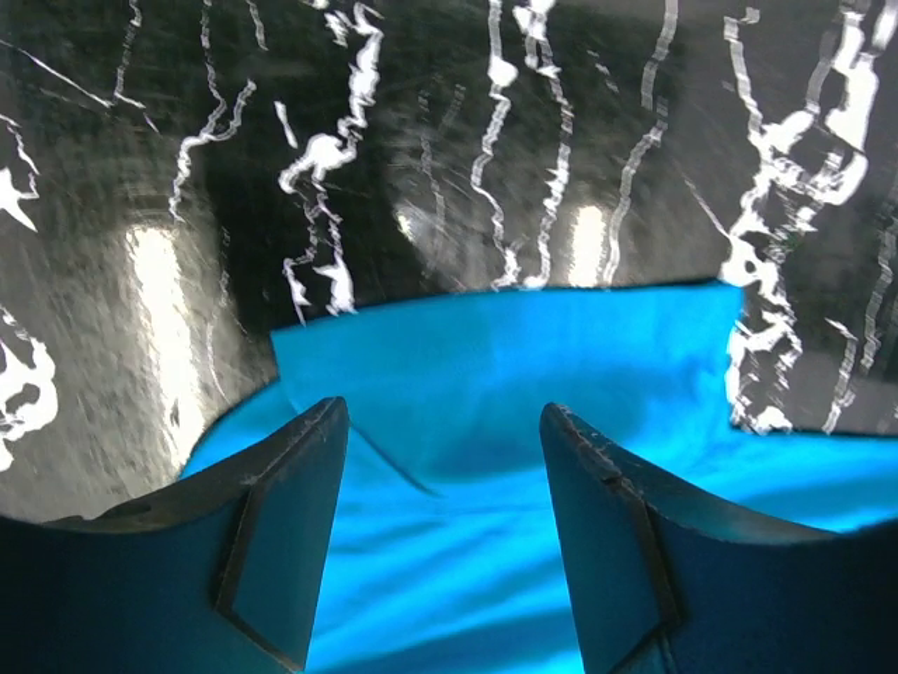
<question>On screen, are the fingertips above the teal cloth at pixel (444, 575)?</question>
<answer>yes</answer>
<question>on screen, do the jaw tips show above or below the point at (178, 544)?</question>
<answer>above</answer>
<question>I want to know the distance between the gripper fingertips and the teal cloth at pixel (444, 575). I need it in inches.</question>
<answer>4.1</answer>
